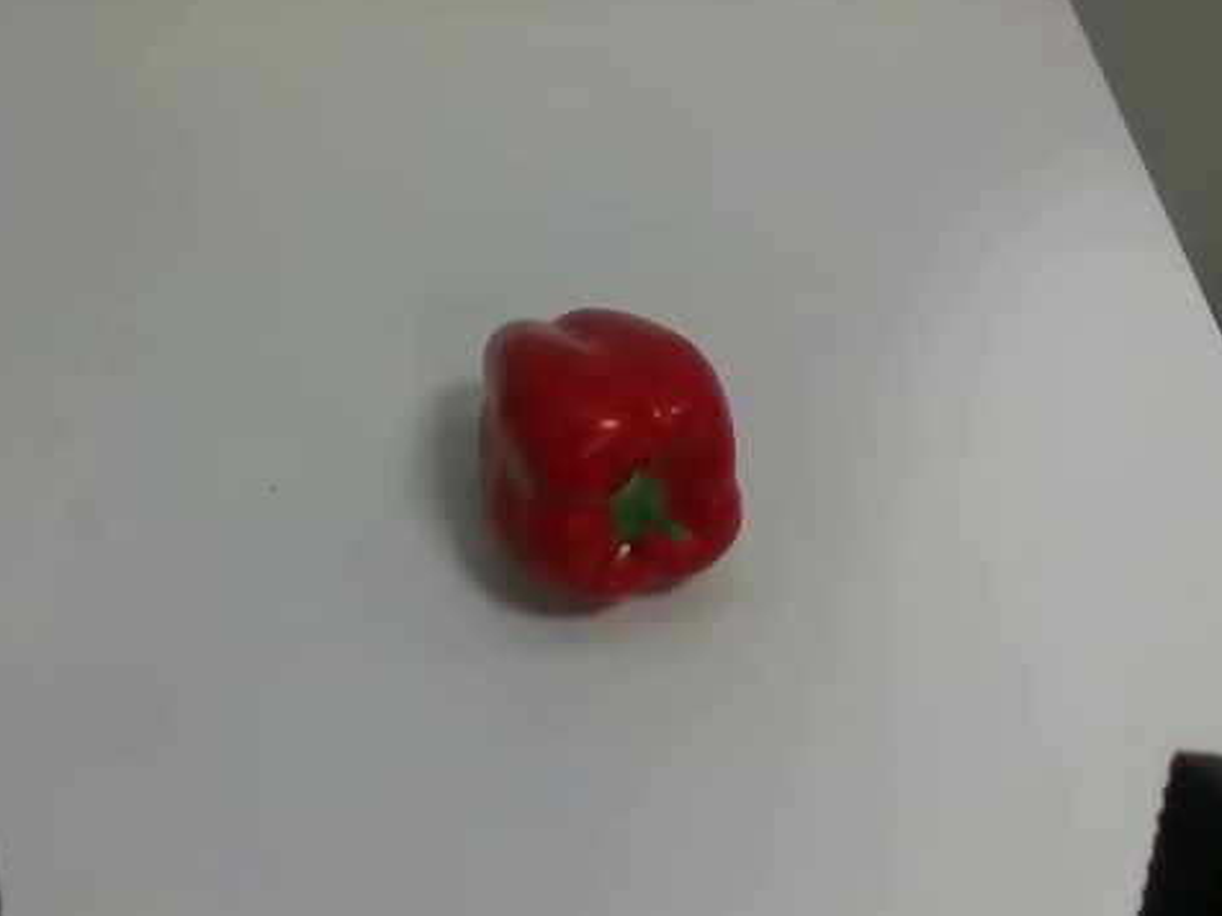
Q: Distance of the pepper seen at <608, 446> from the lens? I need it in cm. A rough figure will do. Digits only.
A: 42
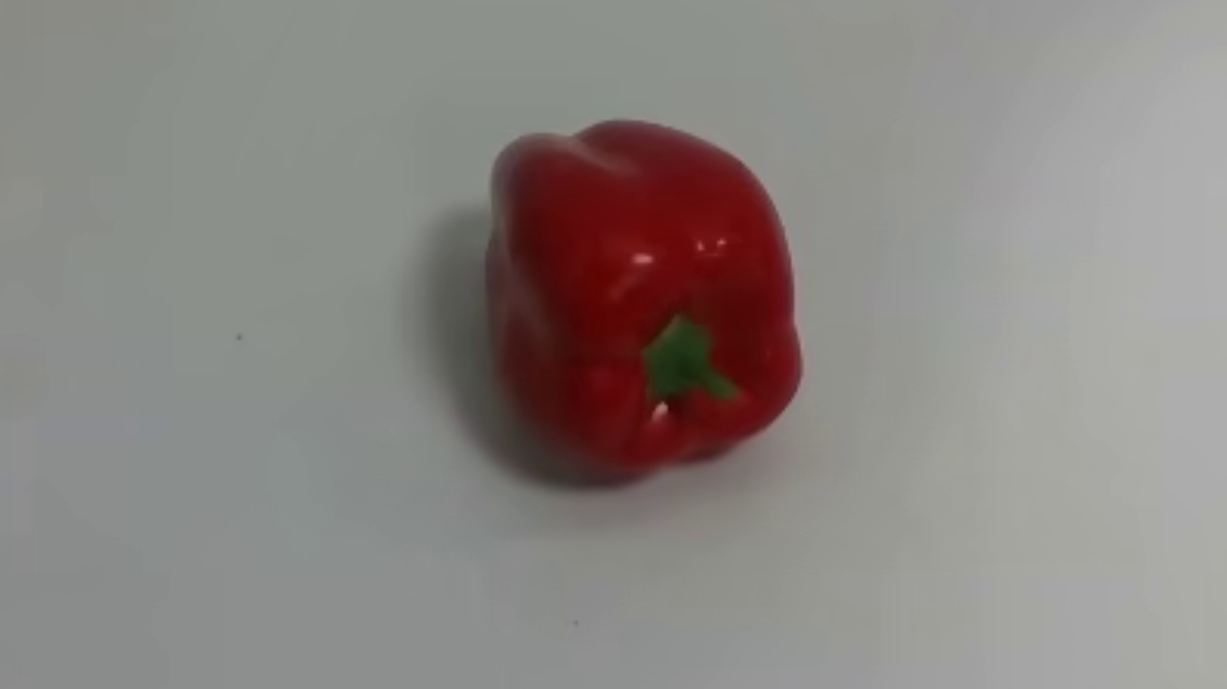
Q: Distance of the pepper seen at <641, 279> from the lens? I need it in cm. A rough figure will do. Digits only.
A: 42
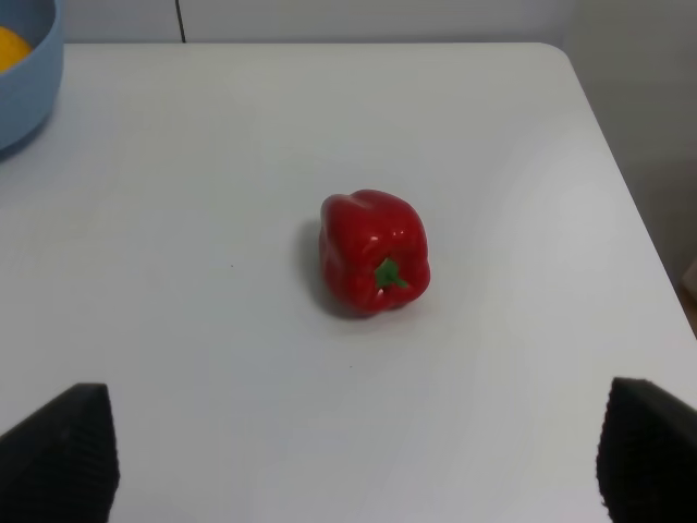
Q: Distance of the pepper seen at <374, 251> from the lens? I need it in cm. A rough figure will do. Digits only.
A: 42
